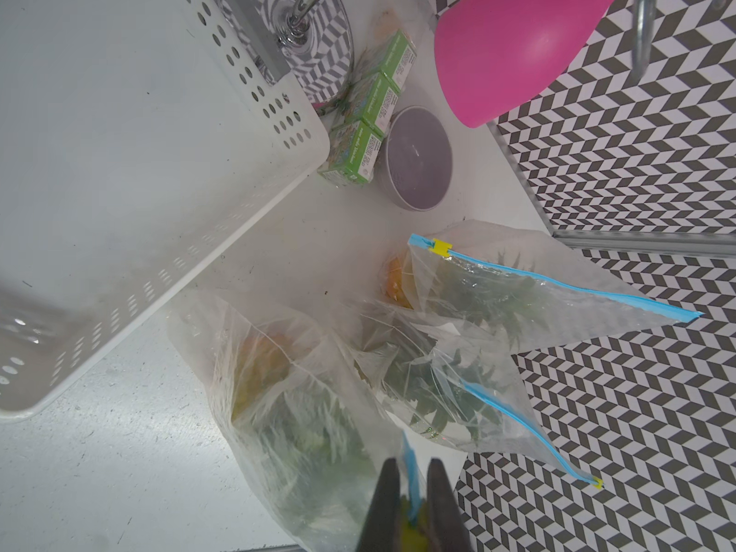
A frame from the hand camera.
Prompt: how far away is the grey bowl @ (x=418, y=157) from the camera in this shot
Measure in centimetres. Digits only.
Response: 43.5

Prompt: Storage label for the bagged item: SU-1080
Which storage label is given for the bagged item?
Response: The bagged item's storage label is SU-1080.

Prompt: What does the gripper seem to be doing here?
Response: It seems to be gripping a clear zip bag by its top, perhaps to move it.

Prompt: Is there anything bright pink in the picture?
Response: Yes, there is.

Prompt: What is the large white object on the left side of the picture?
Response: It is a white plastic basket with holes along its sides.

